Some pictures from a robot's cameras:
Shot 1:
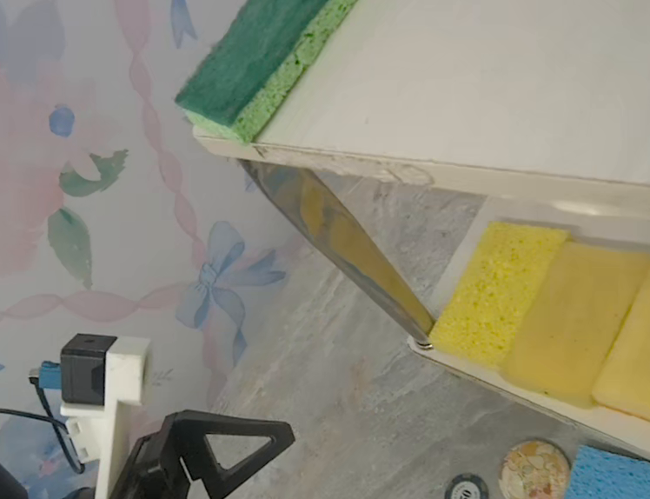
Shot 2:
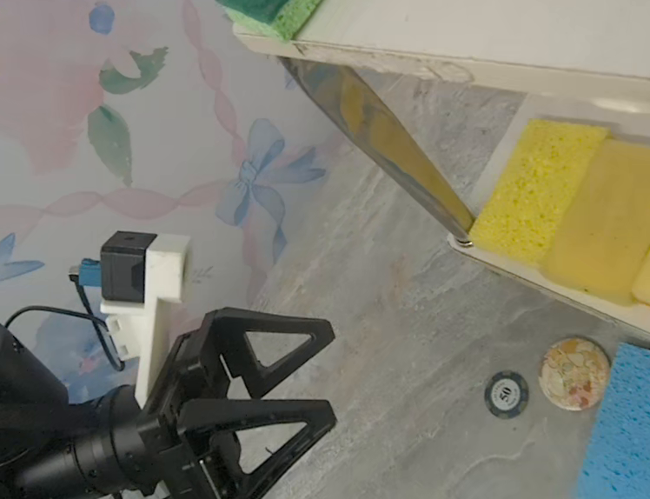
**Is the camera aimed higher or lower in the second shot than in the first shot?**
lower

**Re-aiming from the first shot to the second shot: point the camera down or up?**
down

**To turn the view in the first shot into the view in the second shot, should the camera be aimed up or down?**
down

